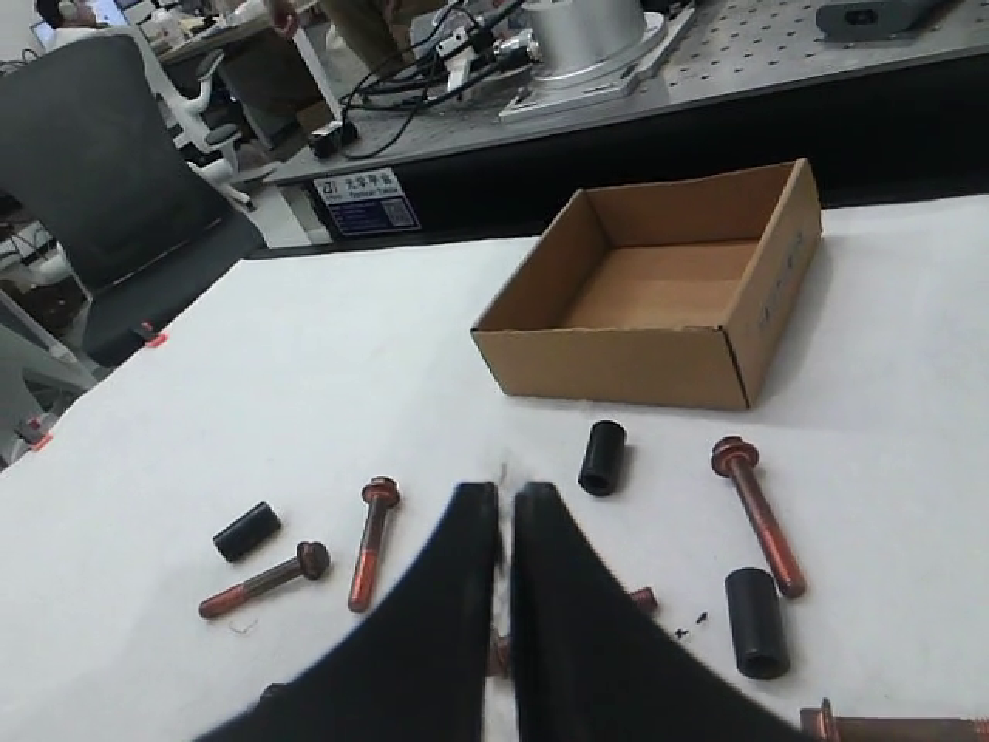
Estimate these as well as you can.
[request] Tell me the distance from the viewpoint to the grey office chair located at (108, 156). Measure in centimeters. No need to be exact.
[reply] 186cm
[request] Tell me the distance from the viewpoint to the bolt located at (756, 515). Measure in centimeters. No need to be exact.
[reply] 30cm
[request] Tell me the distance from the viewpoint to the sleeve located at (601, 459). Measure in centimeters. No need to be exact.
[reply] 35cm
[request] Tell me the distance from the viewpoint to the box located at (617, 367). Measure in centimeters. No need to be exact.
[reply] 38cm
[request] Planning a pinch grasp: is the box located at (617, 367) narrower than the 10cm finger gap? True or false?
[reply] false
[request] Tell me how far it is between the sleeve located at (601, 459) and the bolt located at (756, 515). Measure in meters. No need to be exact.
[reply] 0.08m
